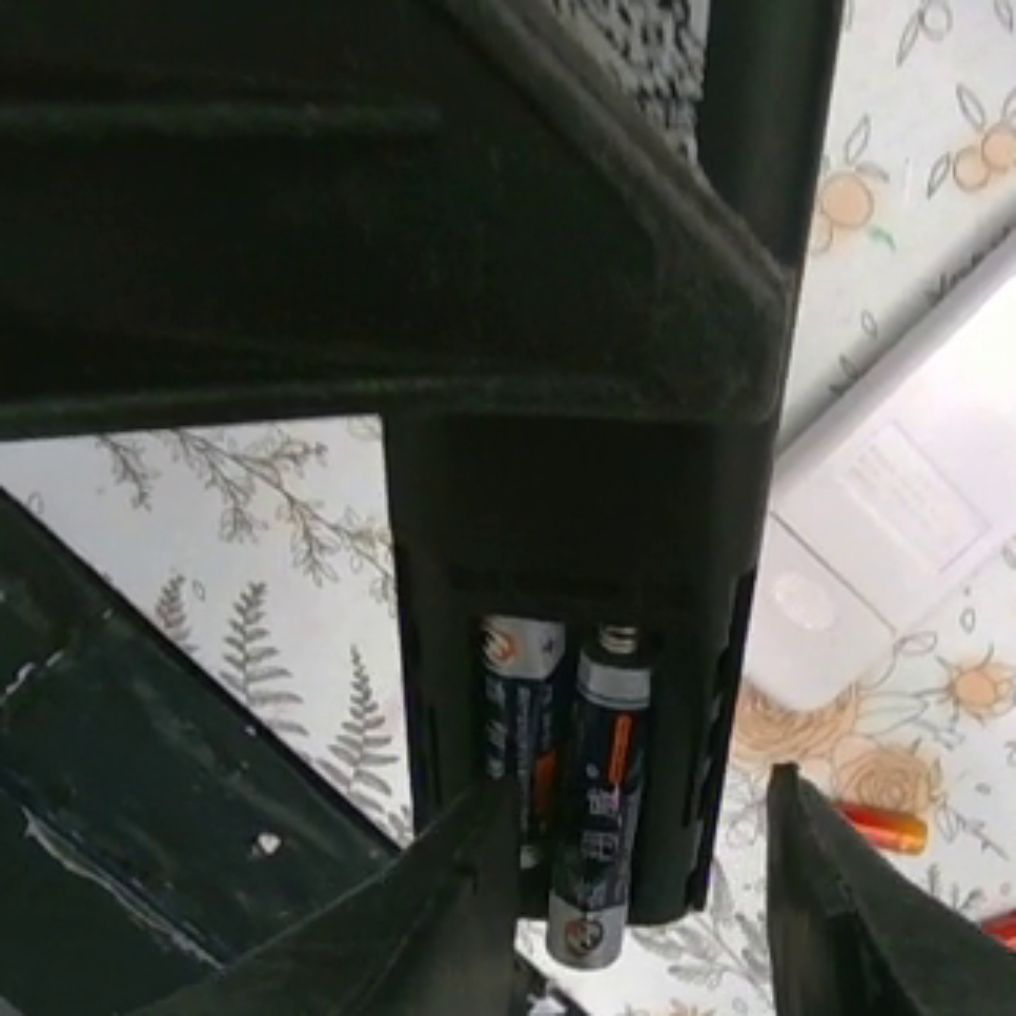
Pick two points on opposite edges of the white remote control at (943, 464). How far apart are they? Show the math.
Real size ≈ 5.2 cm
Edges: (865, 378), (1009, 537)
Size in pixels = sqrt((1009 - 865)^2 + (537 - 378)^2) = 215 px
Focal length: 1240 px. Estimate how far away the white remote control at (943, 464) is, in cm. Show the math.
Depth = focal length * real size / size in pixels = 1240 * 5.2 / 215 = 30.0 cm
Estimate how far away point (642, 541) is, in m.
0.125
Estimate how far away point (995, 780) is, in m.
0.349
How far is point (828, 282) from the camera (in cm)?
28.9
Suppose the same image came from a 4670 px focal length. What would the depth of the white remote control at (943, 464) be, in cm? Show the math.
Depth = focal length * real size / size in pixels = 4670 * 5.2 / 215 = 112.9 cm
